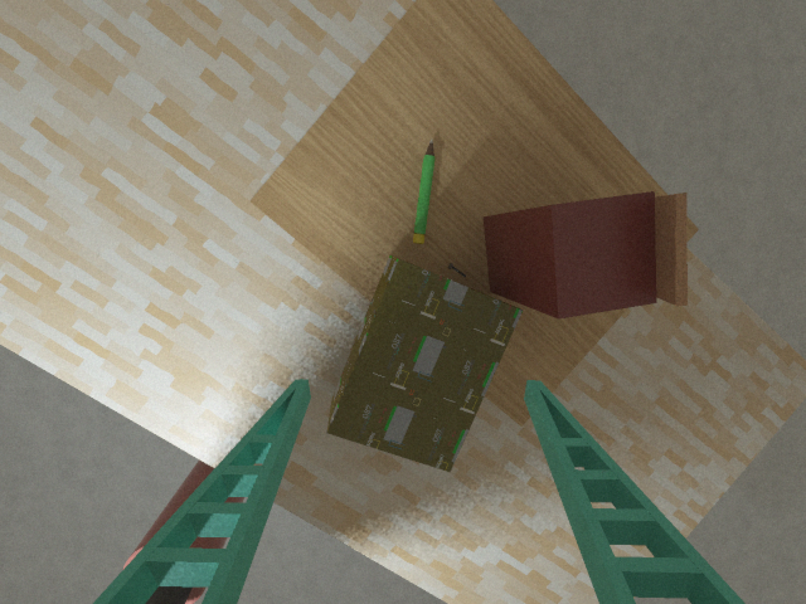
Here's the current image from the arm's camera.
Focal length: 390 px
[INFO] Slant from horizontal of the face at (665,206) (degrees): 72
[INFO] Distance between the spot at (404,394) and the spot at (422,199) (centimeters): 19.8
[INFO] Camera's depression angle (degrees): 79
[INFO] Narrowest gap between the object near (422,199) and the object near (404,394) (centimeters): 2.1
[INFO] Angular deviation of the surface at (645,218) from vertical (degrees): 90
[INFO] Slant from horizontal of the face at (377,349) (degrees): 0
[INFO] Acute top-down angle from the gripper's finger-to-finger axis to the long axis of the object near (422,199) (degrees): 82
